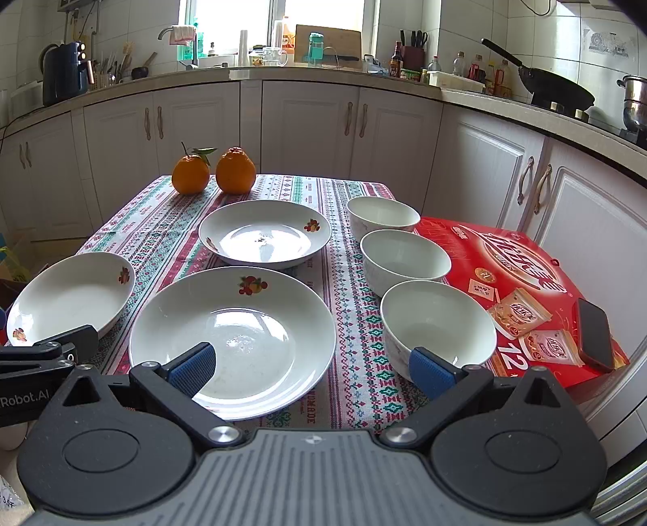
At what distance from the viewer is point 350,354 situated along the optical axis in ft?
0.902

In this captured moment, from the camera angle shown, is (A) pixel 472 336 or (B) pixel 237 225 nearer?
(A) pixel 472 336

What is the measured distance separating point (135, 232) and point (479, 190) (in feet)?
3.279

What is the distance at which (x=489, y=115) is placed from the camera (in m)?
0.759

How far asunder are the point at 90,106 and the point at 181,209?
103.4 cm

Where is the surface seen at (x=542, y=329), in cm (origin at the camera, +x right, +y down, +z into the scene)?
(32.7, 7.4, 33.5)

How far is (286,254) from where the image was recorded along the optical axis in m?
0.399

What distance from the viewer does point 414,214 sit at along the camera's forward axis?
0.431 m

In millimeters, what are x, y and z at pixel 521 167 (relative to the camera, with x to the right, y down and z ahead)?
(587, -310, 657)

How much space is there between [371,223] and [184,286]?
0.242m

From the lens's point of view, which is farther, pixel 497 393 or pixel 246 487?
pixel 497 393

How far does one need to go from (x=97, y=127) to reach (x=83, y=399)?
4.702ft

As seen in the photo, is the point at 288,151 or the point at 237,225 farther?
the point at 288,151

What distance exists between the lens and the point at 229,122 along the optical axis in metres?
1.054

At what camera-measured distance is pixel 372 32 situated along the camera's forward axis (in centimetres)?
126.4

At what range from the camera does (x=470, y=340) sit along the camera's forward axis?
254 millimetres

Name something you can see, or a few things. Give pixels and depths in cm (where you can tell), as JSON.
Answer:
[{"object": "dark phone", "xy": [597, 334]}, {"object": "near-middle plate", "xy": [235, 336], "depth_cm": 27.5}, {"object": "red printed box", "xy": [522, 291], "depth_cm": 39.9}]

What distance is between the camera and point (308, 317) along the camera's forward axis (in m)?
0.282
